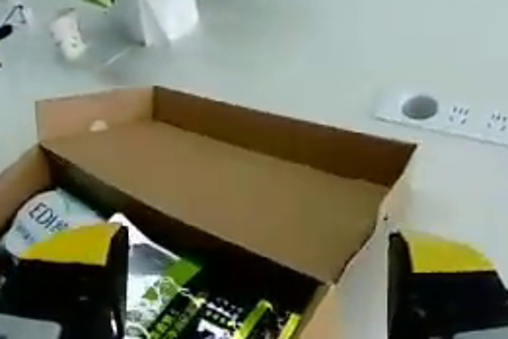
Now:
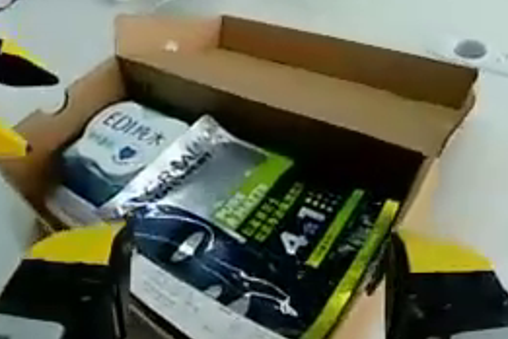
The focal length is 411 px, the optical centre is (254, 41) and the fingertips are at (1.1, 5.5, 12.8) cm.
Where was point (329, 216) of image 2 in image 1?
[229, 331]
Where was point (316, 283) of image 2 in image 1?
out of view
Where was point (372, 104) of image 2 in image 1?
[301, 188]
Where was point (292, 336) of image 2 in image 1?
out of view
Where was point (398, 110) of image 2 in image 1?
[326, 195]
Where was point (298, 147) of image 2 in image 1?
[208, 249]
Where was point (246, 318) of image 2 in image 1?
out of view
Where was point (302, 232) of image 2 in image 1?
out of view
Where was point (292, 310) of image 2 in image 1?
out of view
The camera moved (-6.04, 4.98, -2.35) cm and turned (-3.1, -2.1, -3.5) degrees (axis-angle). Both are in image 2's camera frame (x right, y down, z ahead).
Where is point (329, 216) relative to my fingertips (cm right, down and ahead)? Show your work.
Same point in image 1: (229, 331)
Lens distortion: too large to triangulate
Depth by eye ≈ 22.3 cm
Right of the camera ≈ 4.4 cm
Down from the camera ≈ 10.2 cm
From the fingertips = (right, down, depth) - fingertips = (4.4, 10.2, 22.3) - (1.1, 5.5, 12.8) = (3.3, 4.7, 9.5) cm
Between the fingers? no
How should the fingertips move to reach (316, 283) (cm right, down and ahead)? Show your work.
Same point in image 1: out of view, so can't triangulate
Depth by eye ≈ 18.3 cm
Right of the camera ≈ 3.1 cm
Down from the camera ≈ 12.4 cm
From the fingertips = (right, down, depth) - fingertips = (3.1, 12.4, 18.3) - (1.1, 5.5, 12.8) = (2.0, 6.9, 5.5) cm
Between the fingers? no
